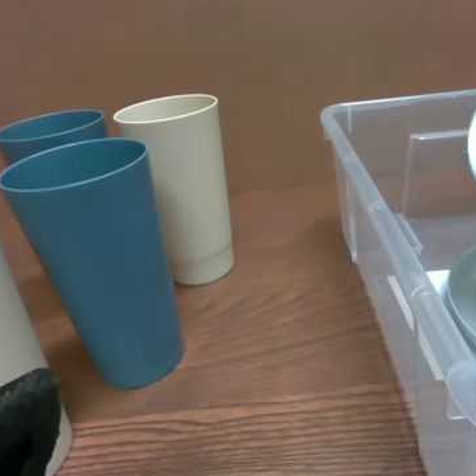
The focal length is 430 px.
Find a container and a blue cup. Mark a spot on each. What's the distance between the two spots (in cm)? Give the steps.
Container: pixel (421, 213), depth: about 47.5 cm
Blue cup: pixel (77, 189), depth: about 23.1 cm
Gap in the image plane: about 26.9 cm
Depth gap = 47.5 - 23.1 = 24.4 cm
Distance = sqrt(gap in the image plane^2 + depth gap^2) = sqrt(26.9^2 + 24.4^2) = 36.3 cm
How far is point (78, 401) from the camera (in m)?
0.31
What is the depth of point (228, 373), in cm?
32.3
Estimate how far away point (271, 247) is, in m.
0.48
